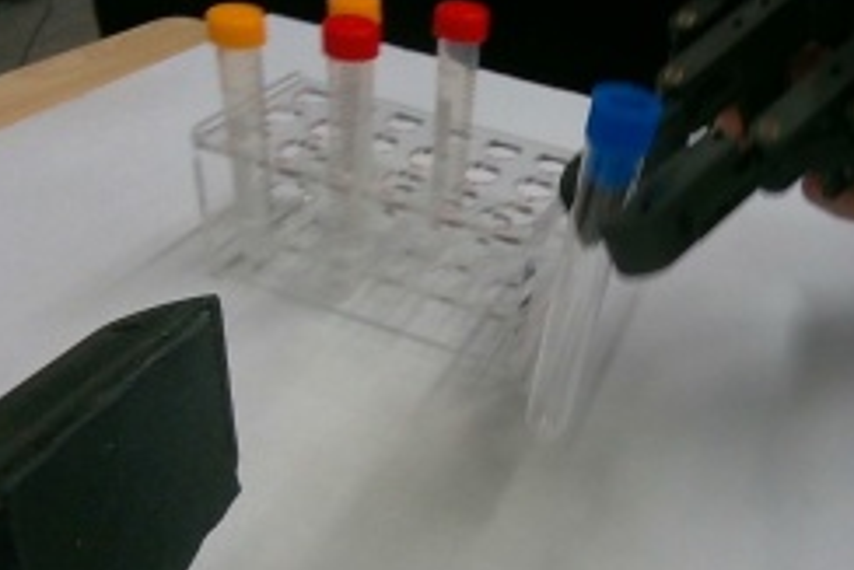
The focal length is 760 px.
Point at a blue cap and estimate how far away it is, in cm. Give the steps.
Location: (621, 124)
Edge pixels: (609, 187), (630, 84)
Apparent size = sqrt((630 - 609)**2 + (187 - 84)**2) = 105 px
Physical size ~ 2.4 cm
Distance = focal length * physical size / apparent size = 760 * 2.4 / 105 = 17.4 cm
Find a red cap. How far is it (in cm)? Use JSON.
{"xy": [463, 15], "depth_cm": 30.4}
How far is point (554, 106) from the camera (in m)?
0.55
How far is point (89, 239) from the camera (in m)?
0.36
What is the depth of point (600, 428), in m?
0.31
